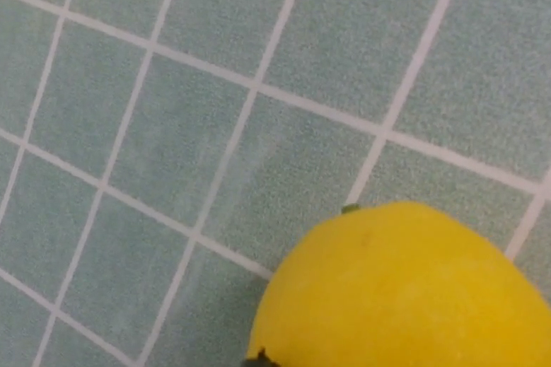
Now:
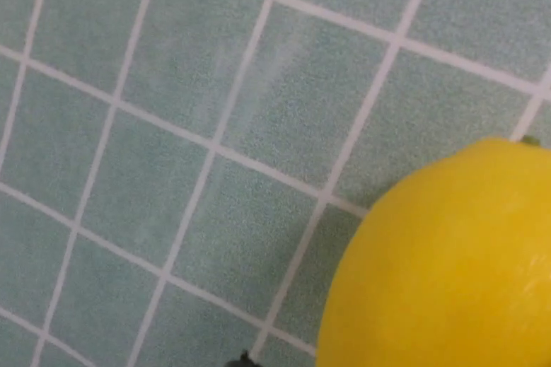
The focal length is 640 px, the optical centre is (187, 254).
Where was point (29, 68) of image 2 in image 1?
[27, 152]
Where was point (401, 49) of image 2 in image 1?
[388, 142]
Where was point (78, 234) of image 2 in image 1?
[57, 318]
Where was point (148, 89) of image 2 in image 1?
[135, 174]
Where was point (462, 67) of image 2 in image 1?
[451, 164]
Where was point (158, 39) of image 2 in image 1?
[147, 125]
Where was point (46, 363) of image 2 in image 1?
out of view
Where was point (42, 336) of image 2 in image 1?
out of view
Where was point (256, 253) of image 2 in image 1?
[230, 353]
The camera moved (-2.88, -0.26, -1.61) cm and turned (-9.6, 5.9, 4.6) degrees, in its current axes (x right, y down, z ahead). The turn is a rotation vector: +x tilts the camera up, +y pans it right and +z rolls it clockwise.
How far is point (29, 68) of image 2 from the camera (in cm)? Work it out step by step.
Match in image 1: (27, 152)
Lens distortion: small
Corrected for the turn = (27, 152) rotated by (9.6, -5.9, -4.6) degrees = (-66, 50)
Parallax in x = -66 - 29 = -95 px
Pixels from centre = -66 - 187 = -253 px
Depth = (focal length * move right - pixels from centre * move ahead) / parallax = (640 * (-2.88) - (-253) * (-1.61)) / (-95) = (-1843.2 - 407.33) / (-95) = -2250.53 / (-95) = 23.7 cm
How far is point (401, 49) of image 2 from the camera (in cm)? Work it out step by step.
Match in image 1: (388, 142)
Lens distortion: small
Corrected for the turn = (388, 142) rotated by (9.6, -5.9, -4.6) degrees = (311, 18)
Parallax in x = 311 - 401 = -90 px
Pixels from centre = 311 - 187 = 124 px
Depth = (focal length * move right - pixels from centre * move ahead) / parallax = (640 * (-2.88) - 124 * (-1.61)) / (-90) = (-1843.2 - (-199.64)) / (-90) = -1643.56 / (-90) = 18.3 cm
